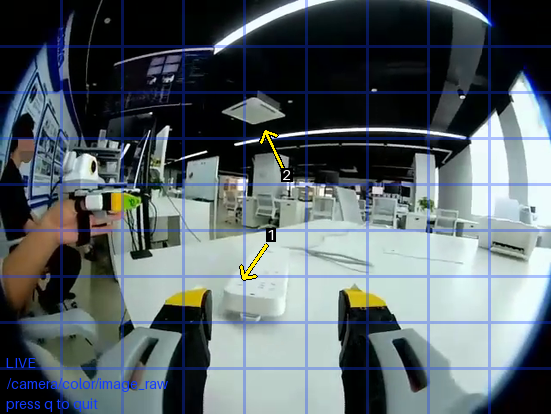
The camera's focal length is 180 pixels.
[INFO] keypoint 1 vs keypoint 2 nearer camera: keypoint 1
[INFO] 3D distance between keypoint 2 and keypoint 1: 5.21 m
